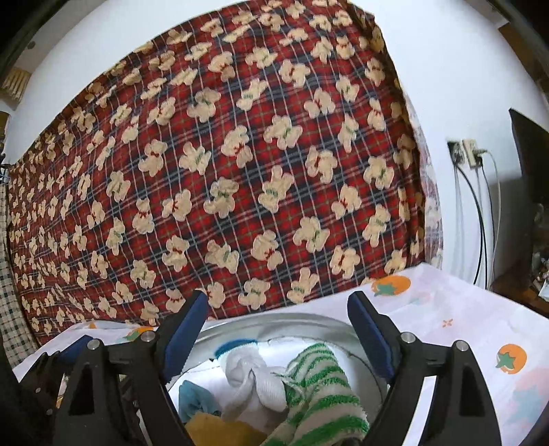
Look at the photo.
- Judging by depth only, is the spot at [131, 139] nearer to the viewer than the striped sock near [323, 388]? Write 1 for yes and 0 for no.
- 0
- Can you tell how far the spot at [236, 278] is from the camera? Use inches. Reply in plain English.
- The range from the camera to the spot at [236, 278] is 16.9 inches.
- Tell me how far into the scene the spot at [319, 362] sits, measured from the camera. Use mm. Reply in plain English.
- From the lens, the spot at [319, 362] is about 169 millimeters away.
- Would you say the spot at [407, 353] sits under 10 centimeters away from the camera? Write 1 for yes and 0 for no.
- 1
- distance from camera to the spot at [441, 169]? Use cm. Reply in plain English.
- The spot at [441, 169] is at a depth of 42.4 centimeters.
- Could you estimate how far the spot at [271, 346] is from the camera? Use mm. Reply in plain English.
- From the viewpoint of this photo, the spot at [271, 346] is 289 millimeters away.
